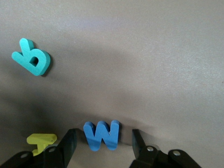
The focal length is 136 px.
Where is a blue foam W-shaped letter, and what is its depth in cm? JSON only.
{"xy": [102, 134], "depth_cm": 14.5}
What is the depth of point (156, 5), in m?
0.129
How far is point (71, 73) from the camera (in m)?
0.145
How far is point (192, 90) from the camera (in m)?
0.139
